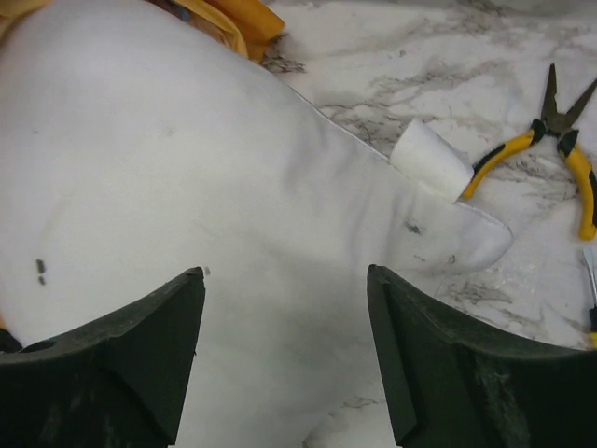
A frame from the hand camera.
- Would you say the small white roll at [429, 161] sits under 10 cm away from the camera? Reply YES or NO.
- NO
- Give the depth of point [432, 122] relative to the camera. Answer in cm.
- 35.6 cm
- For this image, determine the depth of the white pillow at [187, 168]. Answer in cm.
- 20.3 cm
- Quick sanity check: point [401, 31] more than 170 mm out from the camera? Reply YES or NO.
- YES
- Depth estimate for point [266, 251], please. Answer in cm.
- 19.0 cm
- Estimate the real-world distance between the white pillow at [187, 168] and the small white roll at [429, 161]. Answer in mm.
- 138 mm
